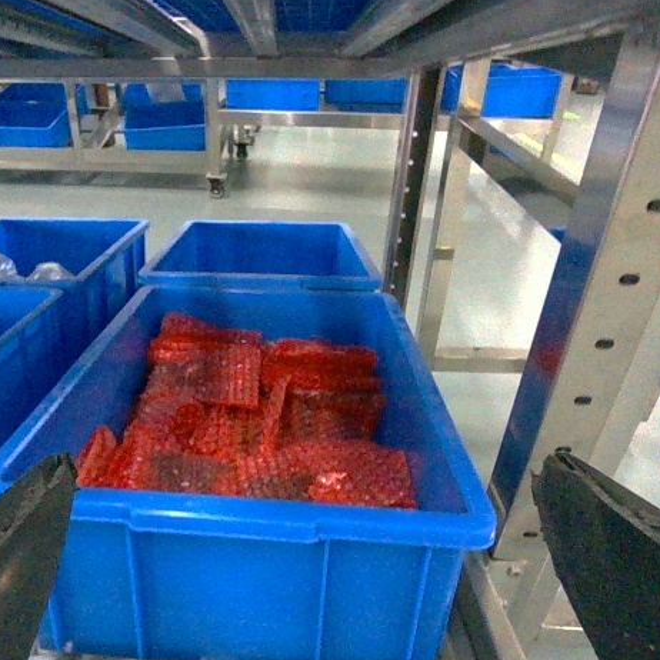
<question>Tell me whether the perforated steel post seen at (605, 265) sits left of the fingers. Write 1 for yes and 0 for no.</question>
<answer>0</answer>
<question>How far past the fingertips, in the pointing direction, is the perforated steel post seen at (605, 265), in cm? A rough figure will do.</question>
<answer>It's 27 centimetres.</answer>
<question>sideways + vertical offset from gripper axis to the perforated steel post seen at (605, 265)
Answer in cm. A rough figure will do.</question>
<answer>Move 21 centimetres to the right and 7 centimetres down.</answer>
